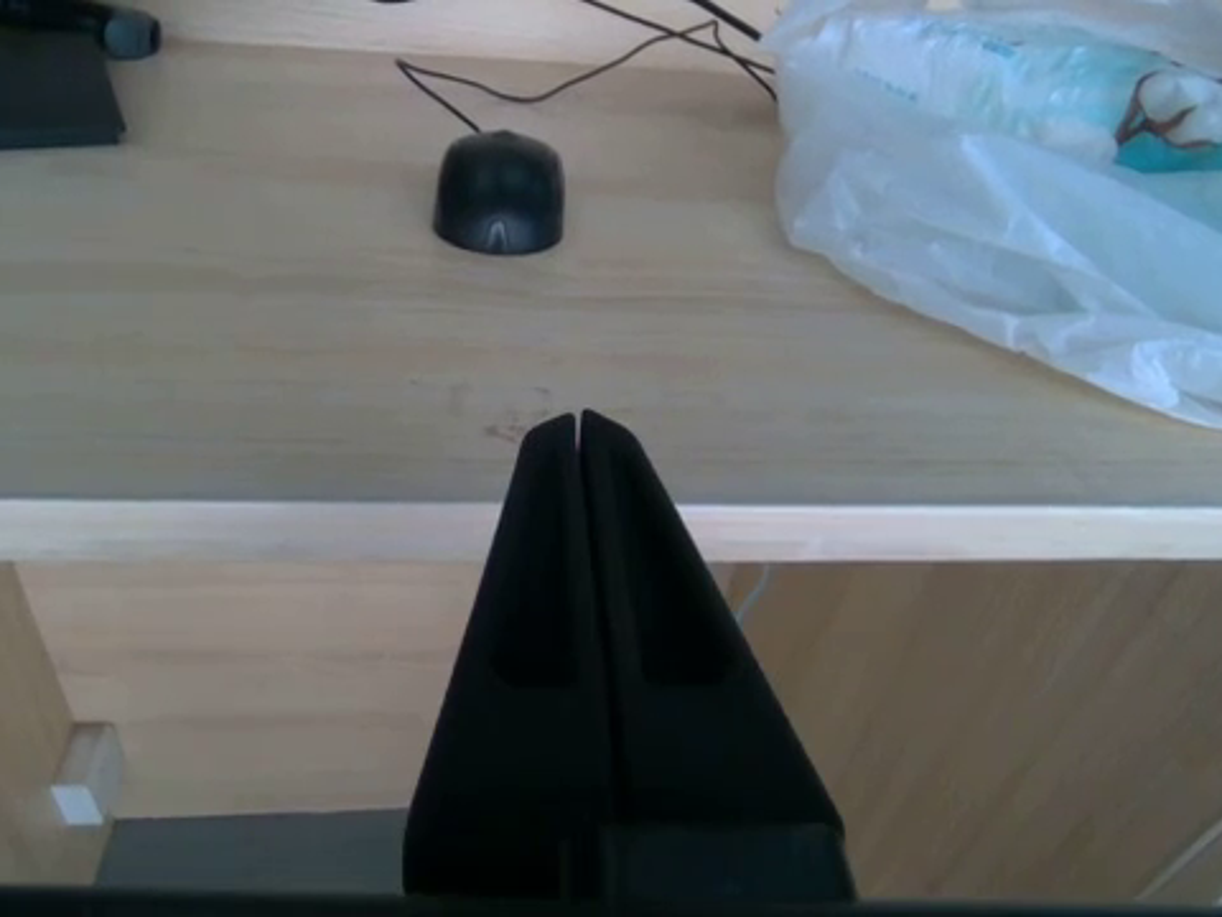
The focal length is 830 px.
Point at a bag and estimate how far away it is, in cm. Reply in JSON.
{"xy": [1149, 278], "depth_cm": 26.4}
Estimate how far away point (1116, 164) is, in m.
0.292
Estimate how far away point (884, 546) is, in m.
0.235
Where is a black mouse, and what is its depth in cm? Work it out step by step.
Pixel: (500, 202)
Edge pixels: (439, 192), (563, 192)
Span in the image = 563 − 439 = 124 px
Real span ≈ 5.1 cm
Distance from the camera = focal length × real span ÷ span in the image = 830 × 5.1 ÷ 124 = 34.1 cm
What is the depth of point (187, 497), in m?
0.218
